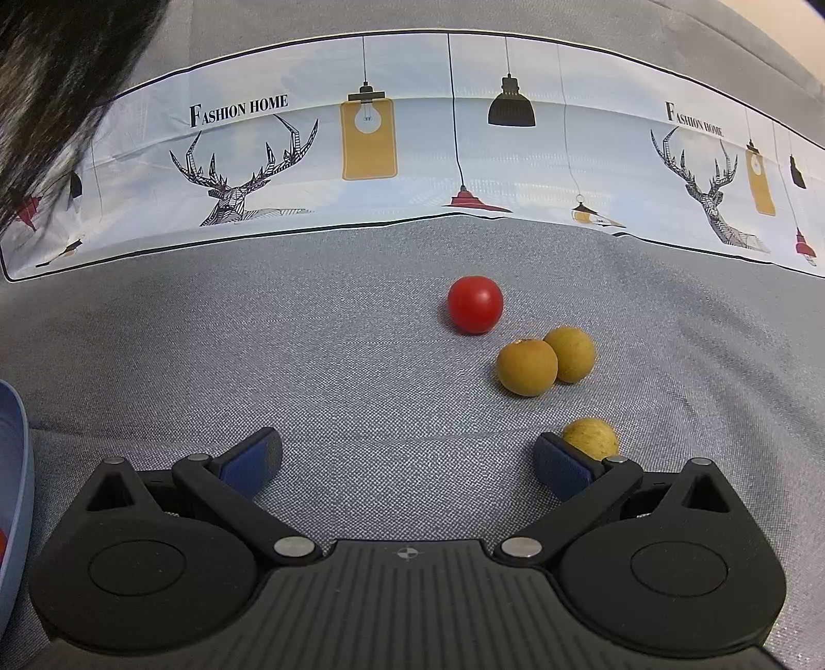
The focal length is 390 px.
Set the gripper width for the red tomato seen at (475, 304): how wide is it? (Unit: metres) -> about 0.030m
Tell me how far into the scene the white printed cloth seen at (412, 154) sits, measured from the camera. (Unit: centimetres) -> about 38.9cm
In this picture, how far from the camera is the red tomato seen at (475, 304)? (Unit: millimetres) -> about 196mm
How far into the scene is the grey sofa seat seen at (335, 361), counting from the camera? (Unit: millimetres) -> about 184mm
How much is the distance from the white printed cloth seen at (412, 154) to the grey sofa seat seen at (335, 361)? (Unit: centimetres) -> about 30.1cm
